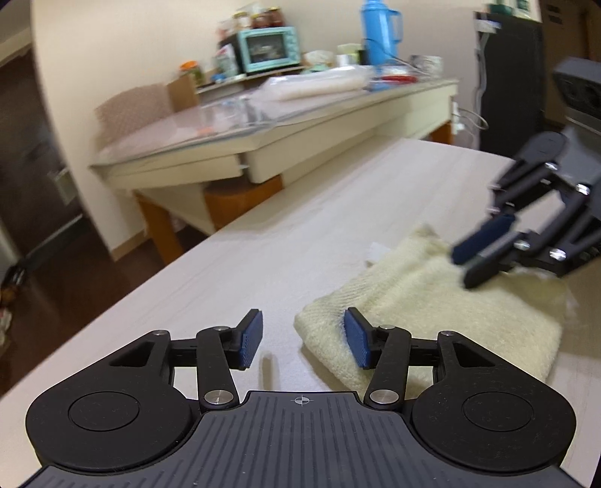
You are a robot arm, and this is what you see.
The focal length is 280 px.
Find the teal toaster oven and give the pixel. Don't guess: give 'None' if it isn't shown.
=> (269,49)
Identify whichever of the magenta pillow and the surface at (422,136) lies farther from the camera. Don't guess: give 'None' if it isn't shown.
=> None
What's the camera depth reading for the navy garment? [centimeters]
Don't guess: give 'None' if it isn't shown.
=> None
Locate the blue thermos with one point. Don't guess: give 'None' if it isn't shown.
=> (377,32)
